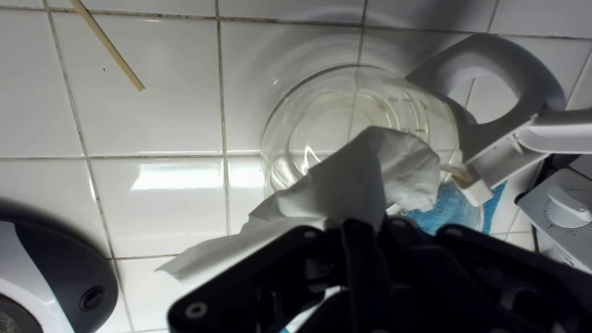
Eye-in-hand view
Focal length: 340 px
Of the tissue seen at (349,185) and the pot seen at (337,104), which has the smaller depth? The tissue
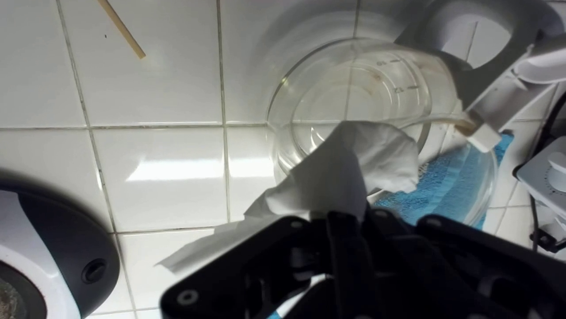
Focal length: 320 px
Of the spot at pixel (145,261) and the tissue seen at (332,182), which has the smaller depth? The tissue seen at (332,182)
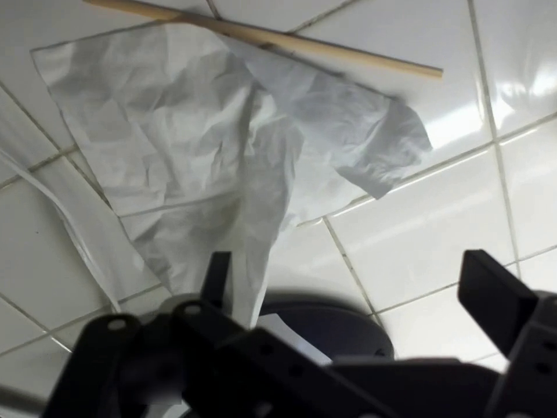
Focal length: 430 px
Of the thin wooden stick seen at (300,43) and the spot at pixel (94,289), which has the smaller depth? The thin wooden stick seen at (300,43)
